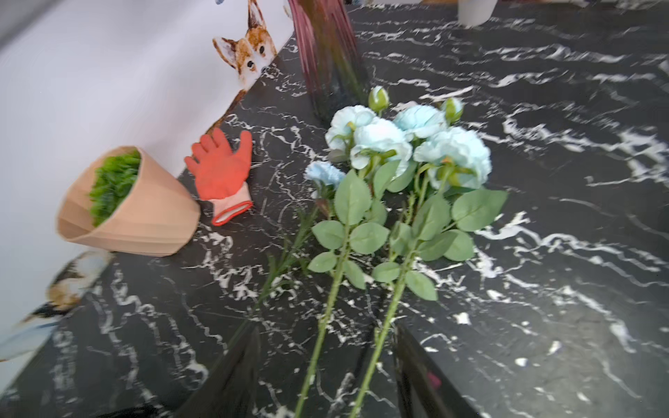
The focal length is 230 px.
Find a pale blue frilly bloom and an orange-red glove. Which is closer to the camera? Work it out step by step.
Pale blue frilly bloom: at (458, 144), depth: about 23.6 cm
Orange-red glove: at (219, 169), depth: about 39.9 cm
Comparison: 23.6 < 39.9
Closer to the camera: pale blue frilly bloom
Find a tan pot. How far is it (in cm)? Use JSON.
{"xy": [152, 224], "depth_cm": 31.0}
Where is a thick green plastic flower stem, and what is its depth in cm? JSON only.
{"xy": [340, 267], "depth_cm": 25.0}
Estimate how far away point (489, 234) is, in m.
0.260
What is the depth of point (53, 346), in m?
0.367
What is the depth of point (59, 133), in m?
0.338
